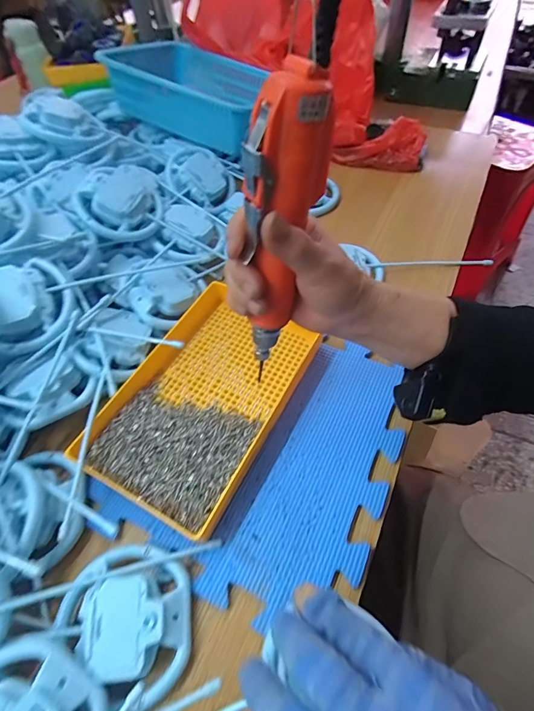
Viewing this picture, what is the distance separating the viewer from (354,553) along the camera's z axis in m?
0.308

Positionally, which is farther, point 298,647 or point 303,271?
point 303,271

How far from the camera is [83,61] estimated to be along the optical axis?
2.666ft

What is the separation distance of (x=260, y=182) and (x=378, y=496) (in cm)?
27.4

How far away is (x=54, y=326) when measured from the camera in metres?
0.377

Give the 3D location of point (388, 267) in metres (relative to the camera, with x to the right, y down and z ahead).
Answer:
(0.164, -0.120, 0.507)

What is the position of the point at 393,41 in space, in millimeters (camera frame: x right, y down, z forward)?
(307, -762, 910)

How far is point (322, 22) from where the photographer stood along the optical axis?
0.578ft

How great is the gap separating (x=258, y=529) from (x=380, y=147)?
655mm

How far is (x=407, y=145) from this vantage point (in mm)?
661

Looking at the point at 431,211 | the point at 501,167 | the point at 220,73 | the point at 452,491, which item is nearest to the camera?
the point at 452,491

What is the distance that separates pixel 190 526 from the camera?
1.006ft

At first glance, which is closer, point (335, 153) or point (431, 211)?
point (335, 153)

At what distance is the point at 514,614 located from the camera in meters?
0.274

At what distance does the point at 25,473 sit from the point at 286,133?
335mm

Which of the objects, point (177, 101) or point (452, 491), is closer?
point (452, 491)

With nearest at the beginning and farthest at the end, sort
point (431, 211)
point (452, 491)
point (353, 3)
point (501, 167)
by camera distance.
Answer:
point (452, 491) < point (353, 3) < point (431, 211) < point (501, 167)

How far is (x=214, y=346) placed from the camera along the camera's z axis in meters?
0.429

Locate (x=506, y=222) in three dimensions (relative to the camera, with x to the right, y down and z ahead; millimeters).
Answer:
(915, -509, 1434)

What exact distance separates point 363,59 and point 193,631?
83.4 centimetres

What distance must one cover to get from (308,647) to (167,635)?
138 millimetres

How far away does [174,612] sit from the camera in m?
0.284

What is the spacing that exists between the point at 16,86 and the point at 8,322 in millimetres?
1019
